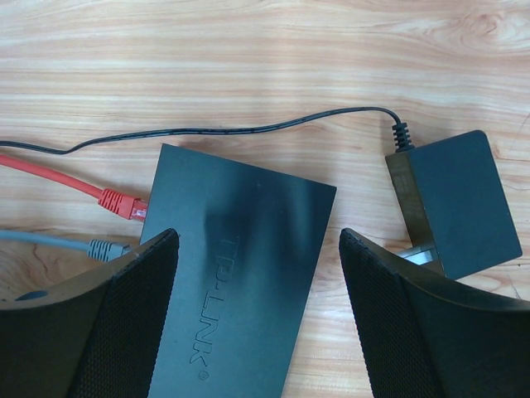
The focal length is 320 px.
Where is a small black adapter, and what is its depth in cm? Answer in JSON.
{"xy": [445, 182], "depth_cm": 16.2}
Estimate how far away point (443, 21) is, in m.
0.189
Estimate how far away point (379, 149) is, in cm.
19.4
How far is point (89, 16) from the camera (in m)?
0.200
